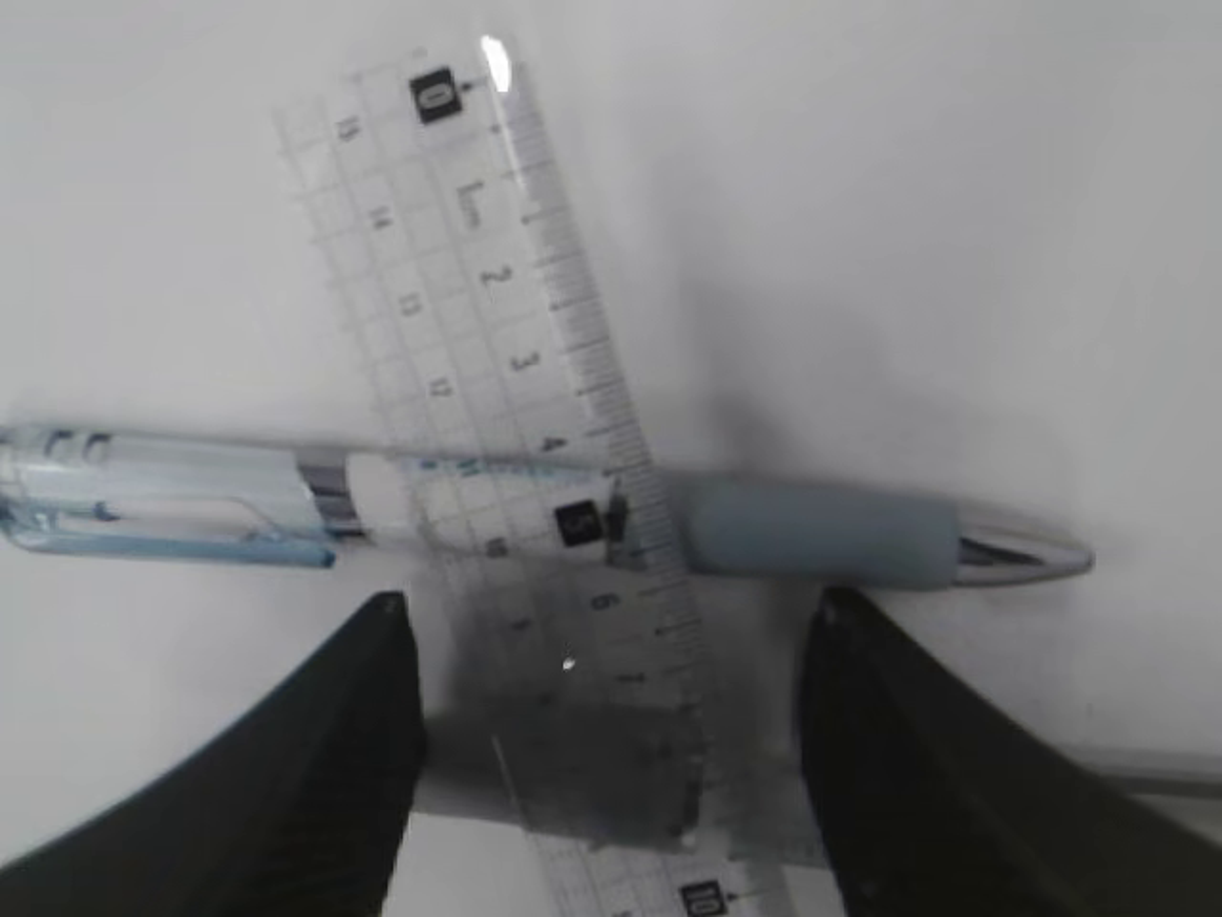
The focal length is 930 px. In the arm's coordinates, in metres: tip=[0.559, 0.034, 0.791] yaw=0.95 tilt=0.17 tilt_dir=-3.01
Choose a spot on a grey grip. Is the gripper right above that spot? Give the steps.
Grey grip: at (802, 533)
Going straight down, the gripper lands at: (605, 620)
Offset right in the image ≈ 0.024 m
Offset up in the image ≈ 0.016 m
Image right, in the arm's axes = (cos(yaw), sin(yaw)) = (cos(0.95), sin(0.95)) = (0.582, 0.813)
Image up, in the arm's axes = (-sin(yaw), cos(yaw)) = (-0.813, 0.582)
Move = offset right · image right + offset up · image up = 0.024 · (0.582, 0.813) + 0.016 · (-0.813, 0.582) = (0.001, 0.029) m
New position = tip + move = (0.559, 0.034) + (0.001, 0.029) = (0.560, 0.063) m
Length of the move = √(0.001² + 0.029²) = 0.029 m
Lined up (within 0.02 m)? 0.029 ≥ 0.02, so no
